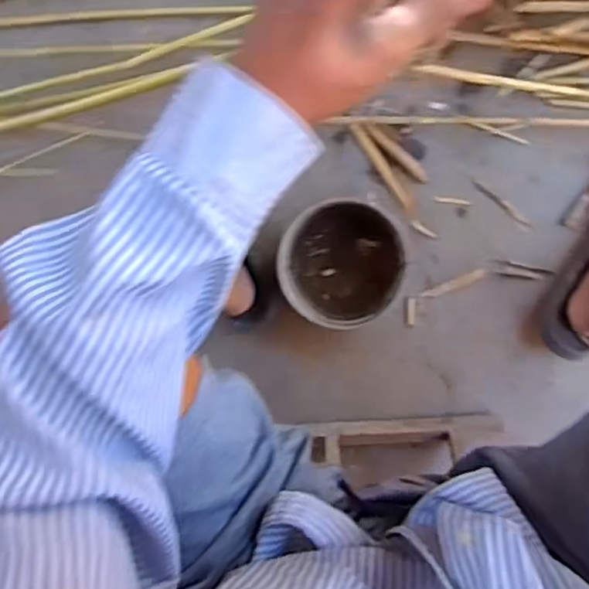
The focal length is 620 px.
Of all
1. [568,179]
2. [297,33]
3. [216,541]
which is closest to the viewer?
[297,33]

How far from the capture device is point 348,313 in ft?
2.721

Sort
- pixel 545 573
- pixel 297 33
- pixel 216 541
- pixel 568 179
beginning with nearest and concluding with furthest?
pixel 297 33, pixel 545 573, pixel 216 541, pixel 568 179

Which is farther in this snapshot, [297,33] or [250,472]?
[250,472]

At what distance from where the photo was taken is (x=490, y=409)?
846 mm

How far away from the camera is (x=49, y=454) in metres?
0.286

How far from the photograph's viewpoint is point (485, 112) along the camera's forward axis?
0.800 metres

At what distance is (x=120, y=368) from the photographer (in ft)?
0.995

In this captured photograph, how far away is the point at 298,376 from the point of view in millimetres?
866

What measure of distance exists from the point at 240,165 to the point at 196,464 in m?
0.239

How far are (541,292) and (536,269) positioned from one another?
32mm

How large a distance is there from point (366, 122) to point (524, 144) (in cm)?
20.7

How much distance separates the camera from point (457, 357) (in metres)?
0.850

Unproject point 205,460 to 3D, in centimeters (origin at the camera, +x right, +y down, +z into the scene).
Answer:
(-6.5, 12.0, 44.9)

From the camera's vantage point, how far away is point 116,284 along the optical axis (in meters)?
0.294

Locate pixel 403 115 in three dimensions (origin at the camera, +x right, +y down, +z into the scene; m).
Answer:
(0.143, -0.235, 0.810)

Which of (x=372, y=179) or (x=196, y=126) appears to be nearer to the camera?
(x=196, y=126)

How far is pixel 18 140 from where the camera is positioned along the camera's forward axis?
104.3 centimetres

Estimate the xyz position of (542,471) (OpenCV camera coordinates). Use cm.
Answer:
(20.0, 14.3, 49.9)

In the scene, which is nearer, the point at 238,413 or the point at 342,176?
the point at 238,413

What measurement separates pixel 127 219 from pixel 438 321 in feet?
2.029

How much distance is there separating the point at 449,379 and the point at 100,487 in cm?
64.5

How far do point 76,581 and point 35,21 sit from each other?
809 millimetres
